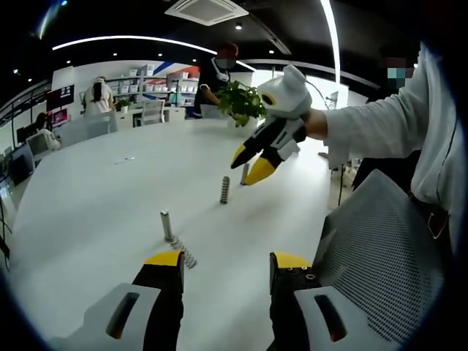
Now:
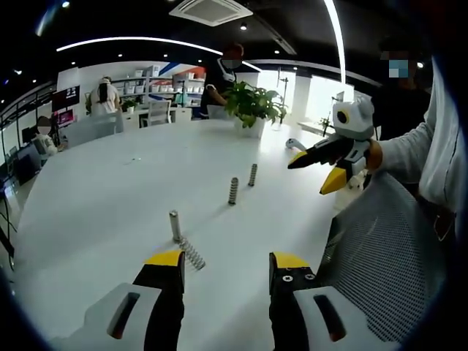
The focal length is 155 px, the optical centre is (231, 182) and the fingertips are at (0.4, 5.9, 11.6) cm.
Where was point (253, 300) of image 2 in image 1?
[251, 299]
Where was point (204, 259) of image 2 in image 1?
[195, 258]
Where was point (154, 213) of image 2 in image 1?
[147, 212]
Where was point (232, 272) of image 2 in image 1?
[225, 271]
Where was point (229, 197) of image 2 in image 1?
[221, 196]
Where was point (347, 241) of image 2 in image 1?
[340, 240]
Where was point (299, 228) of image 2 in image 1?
[293, 227]
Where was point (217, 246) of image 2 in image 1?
[209, 244]
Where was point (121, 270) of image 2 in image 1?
[116, 270]
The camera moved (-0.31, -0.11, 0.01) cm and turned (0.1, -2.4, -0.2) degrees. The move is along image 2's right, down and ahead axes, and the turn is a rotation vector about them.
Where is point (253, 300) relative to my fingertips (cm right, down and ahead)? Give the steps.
Same point in image 1: (251, 299)
Lens distortion: too large to triangulate
Depth ~ 14.9 cm
Right of the camera ~ 2.7 cm
Down from the camera ~ 14.5 cm
From the fingertips = (right, down, depth) - fingertips = (2.7, 14.5, 14.9) - (0.4, 5.9, 11.6) = (2.3, 8.6, 3.3) cm
Would the fingertips close on that exact spot? no
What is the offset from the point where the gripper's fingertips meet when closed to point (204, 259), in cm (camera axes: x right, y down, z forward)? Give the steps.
Same point in image 1: (195, 258)
Lens distortion: small
Corrected for the turn = (195, 258) rotated by (-0.1, 2.4, 0.2) degrees = (201, 258)
Shift in x = 201 - 204 = -3 px, too small to triangulate
Depth ~ 19.8 cm
Right of the camera ~ -3.8 cm
Down from the camera ~ 10.9 cm
From the fingertips = (right, down, depth) - fingertips = (-3.8, 10.9, 19.8) - (0.4, 5.9, 11.6) = (-4.2, 5.0, 8.2) cm
Would the fingertips close on that exact spot? no
